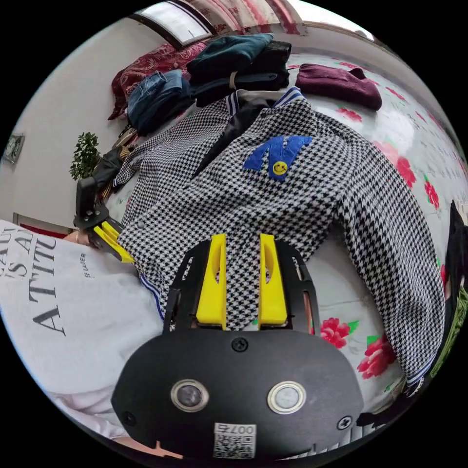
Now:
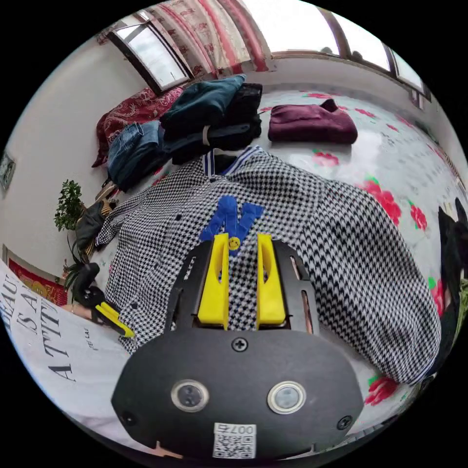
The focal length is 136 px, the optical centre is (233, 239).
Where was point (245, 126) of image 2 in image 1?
[273, 75]
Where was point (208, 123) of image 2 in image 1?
[235, 69]
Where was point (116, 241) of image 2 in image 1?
[135, 177]
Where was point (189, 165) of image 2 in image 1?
[215, 104]
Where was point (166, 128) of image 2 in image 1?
[192, 74]
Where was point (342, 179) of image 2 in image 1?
[363, 135]
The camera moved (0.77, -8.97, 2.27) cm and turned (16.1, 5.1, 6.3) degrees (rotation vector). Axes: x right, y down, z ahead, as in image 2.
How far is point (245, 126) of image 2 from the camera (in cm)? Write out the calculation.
Same point in image 1: (273, 75)
Lens distortion: too large to triangulate
Depth ≈ 36.2 cm
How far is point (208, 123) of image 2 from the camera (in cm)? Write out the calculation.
Same point in image 1: (235, 69)
Lens distortion: too large to triangulate
Depth ≈ 35.6 cm
